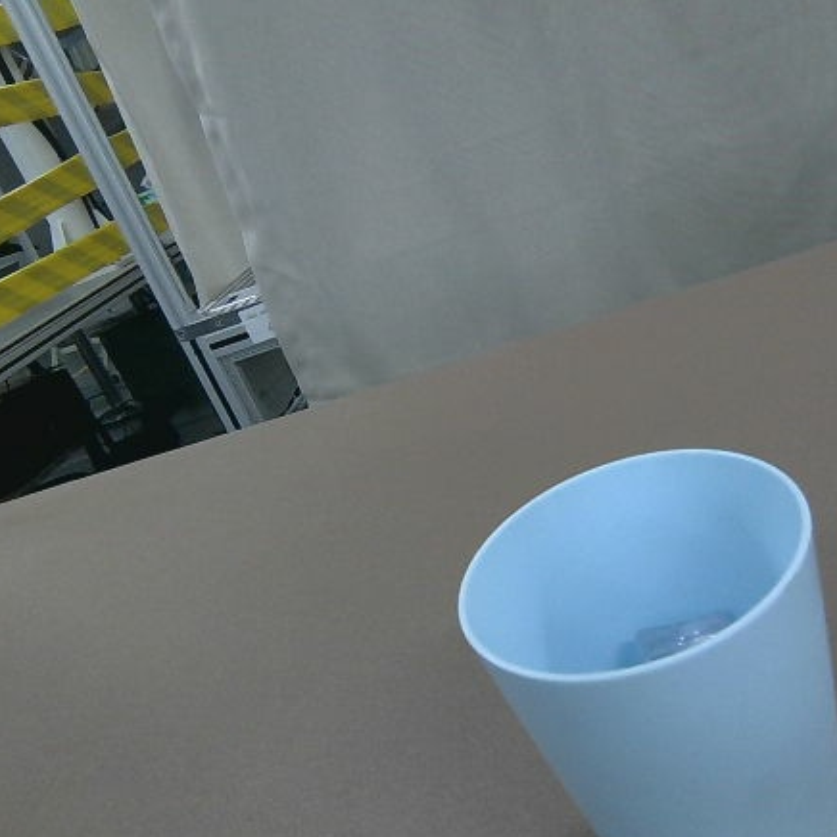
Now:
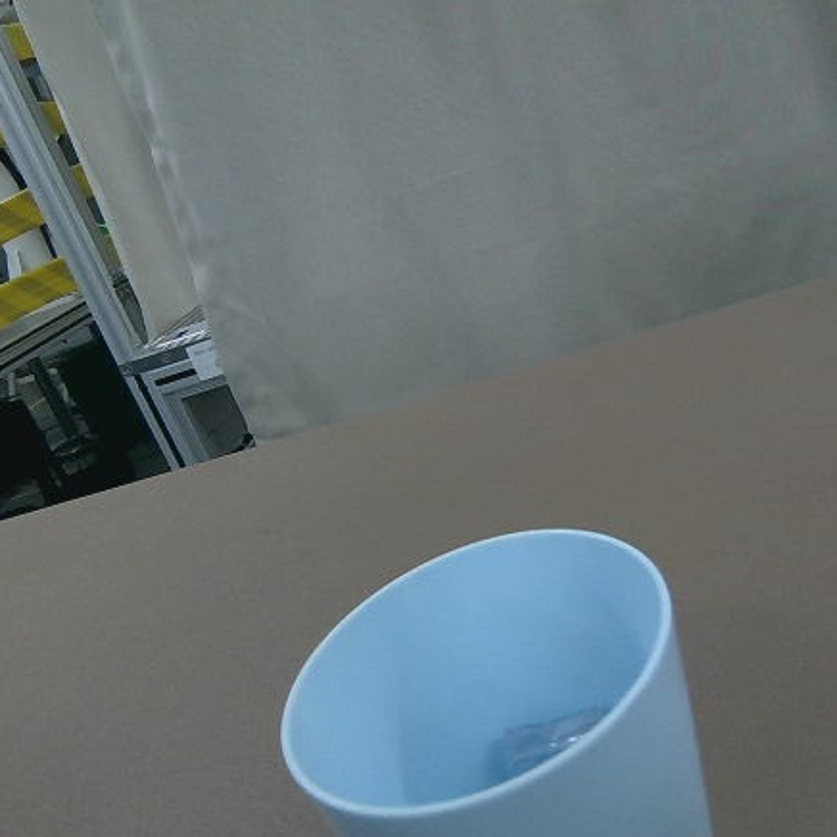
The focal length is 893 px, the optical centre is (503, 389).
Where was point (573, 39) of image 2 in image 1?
out of view
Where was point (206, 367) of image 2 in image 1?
[259, 330]
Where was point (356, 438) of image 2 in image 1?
[429, 391]
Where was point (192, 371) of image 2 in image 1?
[246, 334]
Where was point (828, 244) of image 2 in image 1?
out of view
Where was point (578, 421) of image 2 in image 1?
[651, 368]
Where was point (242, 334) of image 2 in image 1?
[293, 298]
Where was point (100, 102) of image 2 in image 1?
[146, 71]
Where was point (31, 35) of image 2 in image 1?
[78, 6]
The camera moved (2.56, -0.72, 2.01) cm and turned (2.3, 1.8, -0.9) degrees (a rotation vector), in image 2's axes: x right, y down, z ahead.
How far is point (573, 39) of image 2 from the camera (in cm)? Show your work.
Same point in image 1: out of view, so can't triangulate
Depth by eye ≈ 104.4 cm
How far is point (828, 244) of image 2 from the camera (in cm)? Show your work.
Same point in image 1: out of view, so can't triangulate
Depth by eye ≈ 109.6 cm
